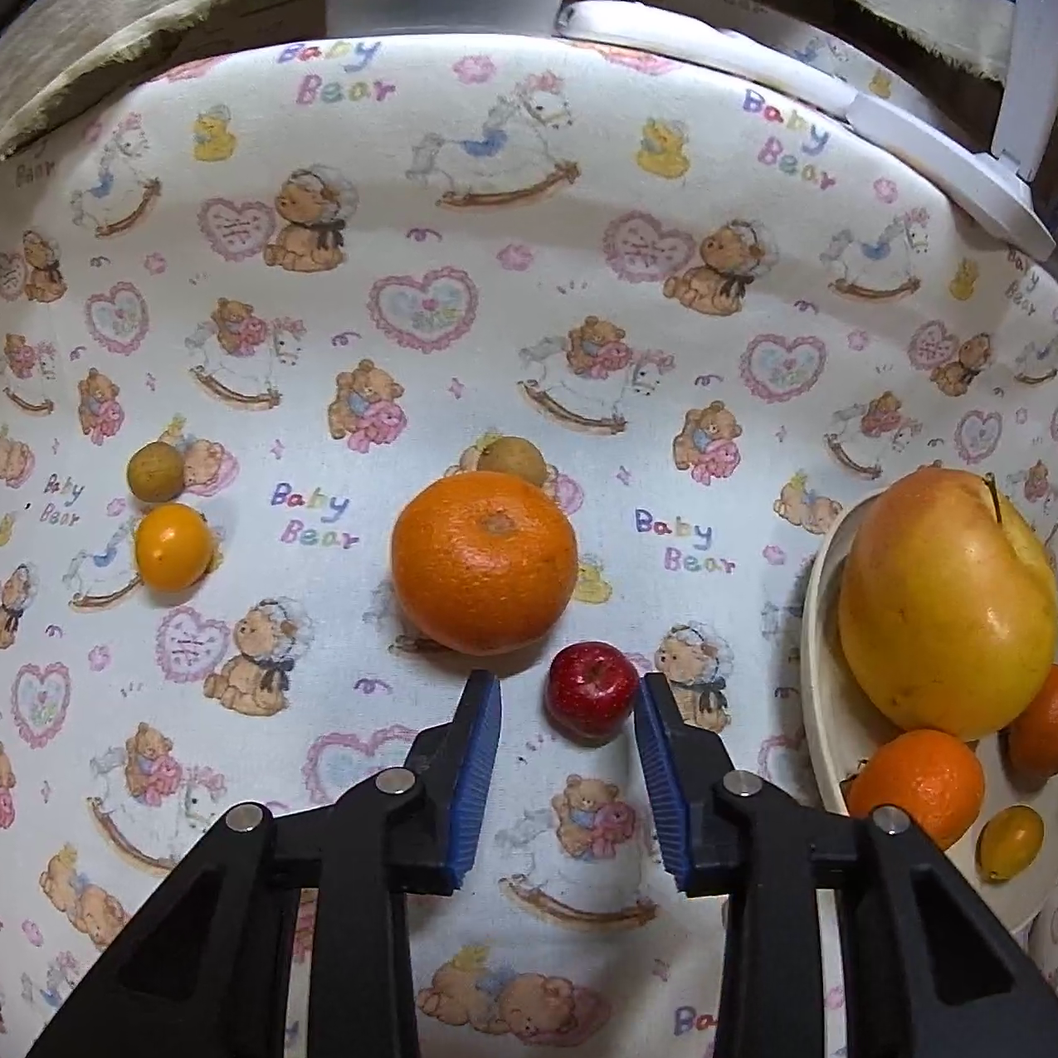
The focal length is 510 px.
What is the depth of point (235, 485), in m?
0.159
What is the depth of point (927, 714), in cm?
11.7
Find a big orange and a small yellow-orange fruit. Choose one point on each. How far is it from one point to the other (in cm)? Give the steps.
Big orange: at (481, 559), depth ≈ 12.1 cm
Small yellow-orange fruit: at (172, 545), depth ≈ 12.2 cm
Gap across the image ≈ 9.9 cm
Depth gap = 12.2 - 12.1 = 0.1 cm
Total distance = √(gap across the image² + depth gap²) = √(9.9² + 0.1²) = 9.9 cm
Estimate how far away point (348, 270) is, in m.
0.133
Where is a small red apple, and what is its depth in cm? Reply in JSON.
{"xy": [592, 689], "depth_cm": 12.8}
